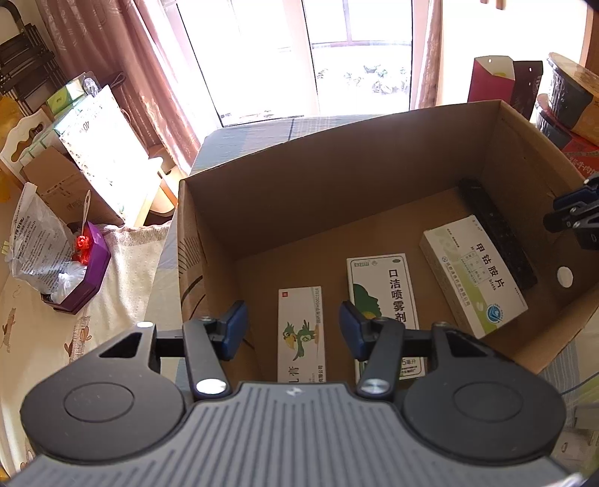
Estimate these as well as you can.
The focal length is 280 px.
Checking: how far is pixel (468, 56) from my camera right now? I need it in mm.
694 mm or so.
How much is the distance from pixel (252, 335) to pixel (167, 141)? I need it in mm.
About 1247 mm apart.
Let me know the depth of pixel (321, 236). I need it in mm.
302 mm, roughly.
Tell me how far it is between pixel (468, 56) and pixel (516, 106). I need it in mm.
Somewhere around 746 mm.
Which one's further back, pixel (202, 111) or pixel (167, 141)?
Pixel (202, 111).
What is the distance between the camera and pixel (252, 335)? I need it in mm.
Looks like 250 mm.
